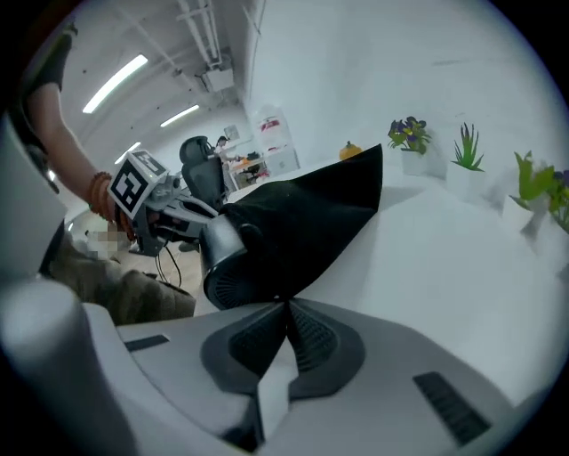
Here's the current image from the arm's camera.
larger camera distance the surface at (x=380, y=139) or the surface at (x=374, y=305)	The surface at (x=380, y=139).
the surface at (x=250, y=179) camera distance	387.3 cm.
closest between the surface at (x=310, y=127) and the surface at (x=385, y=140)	The surface at (x=385, y=140).
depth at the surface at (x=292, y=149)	122.9 cm.
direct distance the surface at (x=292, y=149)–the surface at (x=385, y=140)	103.9 cm.
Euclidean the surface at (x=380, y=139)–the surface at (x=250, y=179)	396.7 cm.
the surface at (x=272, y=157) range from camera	123.6 cm.
